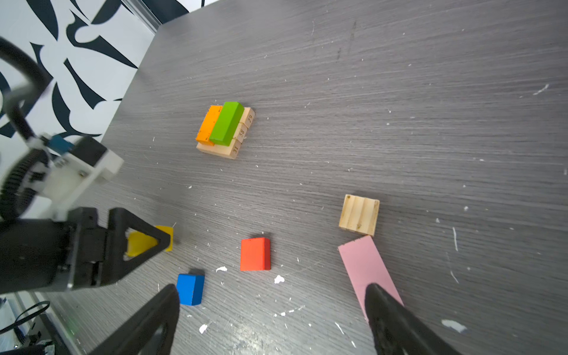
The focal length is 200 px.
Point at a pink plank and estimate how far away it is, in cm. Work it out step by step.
Pixel: (359, 261)
Edges: (352, 284), (386, 268)
Span in pixels = sqrt((386 - 352)^2 + (284 - 268)^2) = 38 px
True span ≈ 2.9 cm
Depth = focal length * true span / span in pixels = 200 * 2.9 / 38 = 15.3 cm
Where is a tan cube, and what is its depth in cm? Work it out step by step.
Pixel: (358, 215)
Edges: (356, 231), (362, 197)
Span in pixels = sqrt((362 - 356)^2 + (231 - 197)^2) = 35 px
True span ≈ 2.9 cm
Depth = focal length * true span / span in pixels = 200 * 2.9 / 35 = 16.6 cm
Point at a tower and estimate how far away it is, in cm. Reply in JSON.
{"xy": [225, 129], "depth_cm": 27.3}
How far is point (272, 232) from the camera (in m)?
0.22
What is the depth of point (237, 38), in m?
0.40
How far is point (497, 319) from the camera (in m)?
0.13
